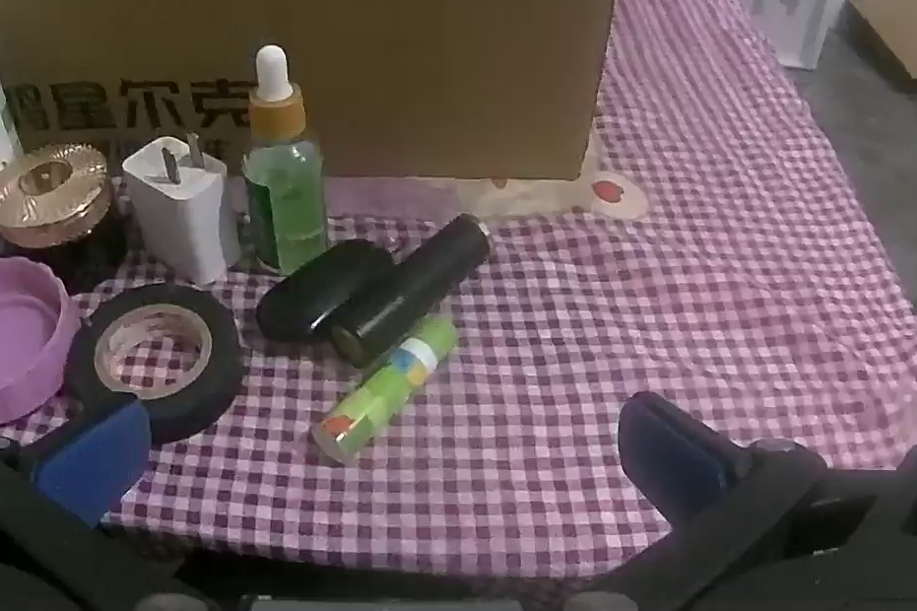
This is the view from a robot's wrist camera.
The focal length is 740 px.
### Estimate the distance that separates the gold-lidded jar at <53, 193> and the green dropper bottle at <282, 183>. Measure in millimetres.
About 95 mm

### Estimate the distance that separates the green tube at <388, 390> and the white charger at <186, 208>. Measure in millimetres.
About 101 mm

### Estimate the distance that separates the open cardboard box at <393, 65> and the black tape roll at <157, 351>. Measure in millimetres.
About 150 mm

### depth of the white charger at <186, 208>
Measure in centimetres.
About 27.0 cm

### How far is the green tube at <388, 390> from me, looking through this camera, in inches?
About 9.5 in

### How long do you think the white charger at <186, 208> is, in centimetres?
About 6.3 cm

